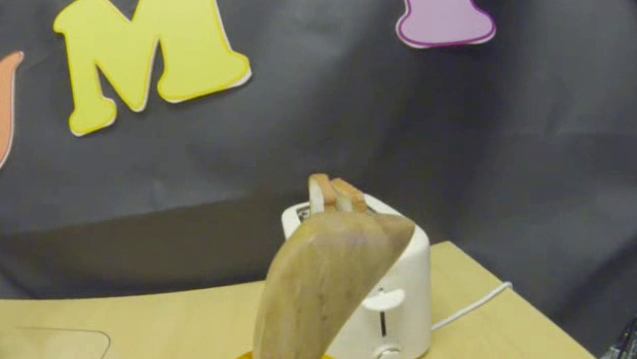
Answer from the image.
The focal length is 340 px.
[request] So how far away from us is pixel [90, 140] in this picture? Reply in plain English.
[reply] Pixel [90, 140] lies at roughly 47.1 cm from the camera.
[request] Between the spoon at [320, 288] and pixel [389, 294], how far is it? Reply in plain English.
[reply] Straight-line distance, pixel [389, 294] to the spoon at [320, 288]: 18.4 cm.
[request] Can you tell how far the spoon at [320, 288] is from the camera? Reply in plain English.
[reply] From the viewpoint of this photo, the spoon at [320, 288] is 8.4 cm away.
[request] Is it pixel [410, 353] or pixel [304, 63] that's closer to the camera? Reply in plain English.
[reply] Between pixel [410, 353] and pixel [304, 63], the one more in the foreground is pixel [410, 353].
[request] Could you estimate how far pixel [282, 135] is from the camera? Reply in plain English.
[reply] The distance from the camera to pixel [282, 135] is 45.1 cm.
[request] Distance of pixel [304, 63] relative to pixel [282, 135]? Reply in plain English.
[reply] Going straight from pixel [282, 135] to pixel [304, 63] covers 11.5 cm.
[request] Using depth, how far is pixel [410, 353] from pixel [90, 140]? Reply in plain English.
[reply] Going straight from pixel [410, 353] to pixel [90, 140] covers 57.4 cm.
